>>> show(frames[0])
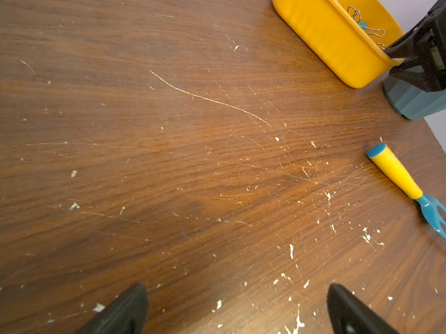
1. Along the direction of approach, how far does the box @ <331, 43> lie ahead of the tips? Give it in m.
about 0.307 m
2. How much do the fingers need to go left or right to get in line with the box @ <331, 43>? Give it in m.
right 0.159 m
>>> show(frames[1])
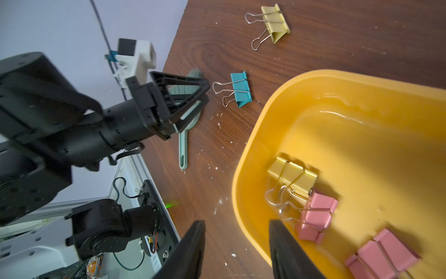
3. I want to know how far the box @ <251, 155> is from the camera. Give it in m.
about 0.178 m
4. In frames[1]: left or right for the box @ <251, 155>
right
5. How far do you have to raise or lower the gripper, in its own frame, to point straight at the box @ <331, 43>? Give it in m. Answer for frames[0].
up 0.136 m
